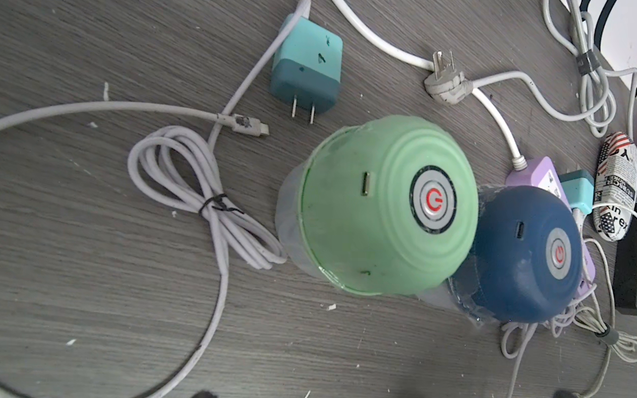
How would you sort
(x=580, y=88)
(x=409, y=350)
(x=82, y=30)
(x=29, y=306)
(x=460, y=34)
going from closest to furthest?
(x=29, y=306) < (x=82, y=30) < (x=409, y=350) < (x=460, y=34) < (x=580, y=88)

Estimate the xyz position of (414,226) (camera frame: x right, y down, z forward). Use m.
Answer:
(0.041, 0.011, 0.136)

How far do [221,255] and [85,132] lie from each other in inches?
3.41

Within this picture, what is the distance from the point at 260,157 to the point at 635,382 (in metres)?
0.615

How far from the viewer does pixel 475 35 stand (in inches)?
13.63

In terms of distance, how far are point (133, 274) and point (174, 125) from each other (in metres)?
0.079

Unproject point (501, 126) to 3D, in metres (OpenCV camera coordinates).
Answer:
(0.194, -0.072, 0.338)

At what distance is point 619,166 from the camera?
411 millimetres

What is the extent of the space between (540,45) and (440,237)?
1.317 ft

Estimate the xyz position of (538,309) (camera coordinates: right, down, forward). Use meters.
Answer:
(0.127, 0.059, 0.176)

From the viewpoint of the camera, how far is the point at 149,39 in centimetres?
21.4

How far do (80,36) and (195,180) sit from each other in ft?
0.274

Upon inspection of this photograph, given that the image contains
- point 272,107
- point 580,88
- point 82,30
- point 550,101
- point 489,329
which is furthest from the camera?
point 580,88

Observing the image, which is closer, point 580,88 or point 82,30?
point 82,30

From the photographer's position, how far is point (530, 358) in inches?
12.88

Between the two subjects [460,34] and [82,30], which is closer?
[82,30]

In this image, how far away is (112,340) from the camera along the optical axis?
188 millimetres

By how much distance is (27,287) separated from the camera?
178 mm

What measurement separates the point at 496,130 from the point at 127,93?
1.057 feet

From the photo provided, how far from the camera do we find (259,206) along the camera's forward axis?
228mm

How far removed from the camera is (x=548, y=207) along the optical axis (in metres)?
0.181

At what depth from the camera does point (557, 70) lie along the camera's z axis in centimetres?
41.6

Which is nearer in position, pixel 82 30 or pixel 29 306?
pixel 29 306
